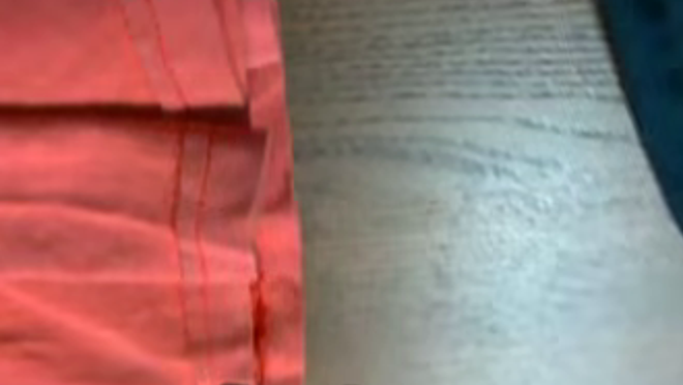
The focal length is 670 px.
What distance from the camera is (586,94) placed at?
0.167 meters

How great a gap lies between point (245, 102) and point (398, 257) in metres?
0.067

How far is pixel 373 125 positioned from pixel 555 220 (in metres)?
0.061

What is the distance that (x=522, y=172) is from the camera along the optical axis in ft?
0.587

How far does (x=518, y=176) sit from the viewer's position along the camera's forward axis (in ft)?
0.590

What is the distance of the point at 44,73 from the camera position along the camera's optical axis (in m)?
0.147

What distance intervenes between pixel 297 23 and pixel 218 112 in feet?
0.090

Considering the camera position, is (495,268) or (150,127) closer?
(150,127)

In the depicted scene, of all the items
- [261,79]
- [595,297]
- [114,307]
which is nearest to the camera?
[261,79]

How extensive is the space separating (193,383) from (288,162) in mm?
80

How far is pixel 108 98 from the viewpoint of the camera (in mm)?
151

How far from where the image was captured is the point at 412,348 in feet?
0.707

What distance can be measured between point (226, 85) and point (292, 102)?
1.8 centimetres

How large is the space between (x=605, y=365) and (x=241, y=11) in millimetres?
168

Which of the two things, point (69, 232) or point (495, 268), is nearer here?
point (69, 232)

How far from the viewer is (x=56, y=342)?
19.1 cm

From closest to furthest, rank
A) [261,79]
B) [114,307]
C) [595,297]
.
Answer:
[261,79]
[114,307]
[595,297]

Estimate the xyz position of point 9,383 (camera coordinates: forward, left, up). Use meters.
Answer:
(0.201, 0.103, -0.059)

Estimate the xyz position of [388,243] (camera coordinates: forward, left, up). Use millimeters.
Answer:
(189, -13, -14)

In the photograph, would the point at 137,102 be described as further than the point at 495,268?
No

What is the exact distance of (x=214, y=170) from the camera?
0.530 ft

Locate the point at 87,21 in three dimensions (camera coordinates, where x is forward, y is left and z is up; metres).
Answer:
(0.140, 0.055, 0.037)

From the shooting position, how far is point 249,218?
169 mm
